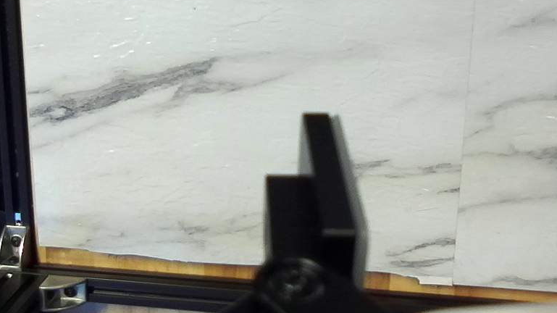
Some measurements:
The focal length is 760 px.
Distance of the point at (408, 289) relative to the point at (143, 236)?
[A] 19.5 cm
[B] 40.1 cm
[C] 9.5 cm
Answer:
[A]
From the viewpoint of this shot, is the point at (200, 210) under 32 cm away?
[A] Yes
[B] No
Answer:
[B]
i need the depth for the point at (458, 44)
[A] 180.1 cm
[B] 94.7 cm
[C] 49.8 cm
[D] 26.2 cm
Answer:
[C]
